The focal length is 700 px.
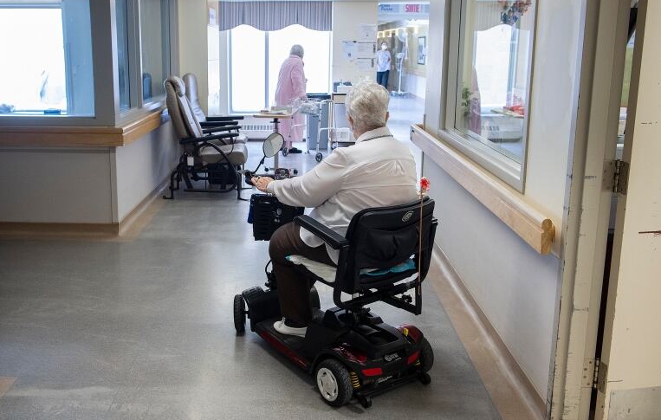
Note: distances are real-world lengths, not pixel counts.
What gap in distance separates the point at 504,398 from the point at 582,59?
54.7 inches

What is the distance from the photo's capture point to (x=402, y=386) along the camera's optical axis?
2.94 metres

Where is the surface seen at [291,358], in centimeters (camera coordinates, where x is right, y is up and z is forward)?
(-17, -65, 305)

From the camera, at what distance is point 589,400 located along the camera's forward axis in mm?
2530

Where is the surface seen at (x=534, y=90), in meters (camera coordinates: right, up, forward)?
(0.81, 0.48, 2.78)

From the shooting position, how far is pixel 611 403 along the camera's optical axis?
2.48 meters

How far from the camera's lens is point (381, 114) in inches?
113

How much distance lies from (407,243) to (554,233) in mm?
583

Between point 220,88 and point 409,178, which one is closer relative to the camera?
point 409,178

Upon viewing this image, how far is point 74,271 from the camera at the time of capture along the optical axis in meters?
4.34

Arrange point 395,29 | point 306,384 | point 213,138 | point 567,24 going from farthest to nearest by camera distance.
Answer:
1. point 395,29
2. point 213,138
3. point 306,384
4. point 567,24

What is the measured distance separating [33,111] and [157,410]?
3104mm

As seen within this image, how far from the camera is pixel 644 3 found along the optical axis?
7.17 feet

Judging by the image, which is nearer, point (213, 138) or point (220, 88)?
point (213, 138)

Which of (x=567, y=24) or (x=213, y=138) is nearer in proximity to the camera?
(x=567, y=24)

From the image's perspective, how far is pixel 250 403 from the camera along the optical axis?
279 centimetres

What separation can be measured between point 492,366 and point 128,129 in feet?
10.5

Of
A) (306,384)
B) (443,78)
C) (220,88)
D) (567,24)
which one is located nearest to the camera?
(567,24)

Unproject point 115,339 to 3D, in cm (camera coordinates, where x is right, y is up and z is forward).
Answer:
(-104, -62, 338)

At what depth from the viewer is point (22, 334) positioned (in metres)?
3.40

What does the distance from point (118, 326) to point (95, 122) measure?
1934 mm

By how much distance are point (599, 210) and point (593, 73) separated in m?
0.45

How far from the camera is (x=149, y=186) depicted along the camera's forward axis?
6142mm
